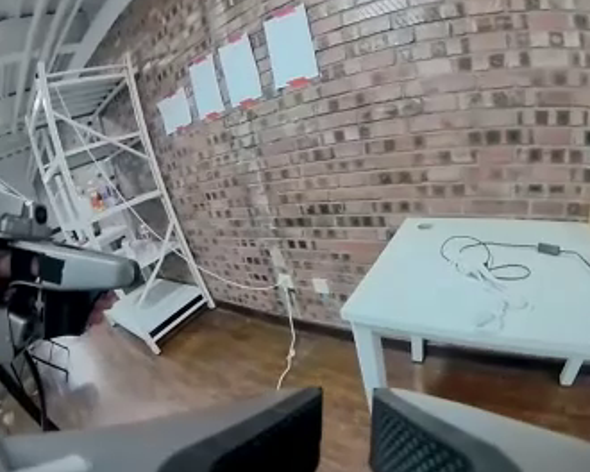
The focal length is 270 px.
Estimate how far from the lens the spot at (562, 326) is. (Unit: centimetres) Number only.
32.3
distance from camera to the spot at (335, 163) (centimetres)? Number only.
109.0
Looking at this photo, what's the depth of the spot at (328, 285) (centimetres)? Number only.
138.6
Need depth of the spot at (494, 156) from the camera. (Unit: centimetres) Number only.
72.2
what is distance of the spot at (126, 99) to the camera
(Unit: centimetres) Number only.
183.2
What's the distance between the spot at (126, 99) and the spot at (335, 163) (centimetres)? Number only.
178.1
Range to the spot at (265, 385) (centimetres)? Number only.
133.9
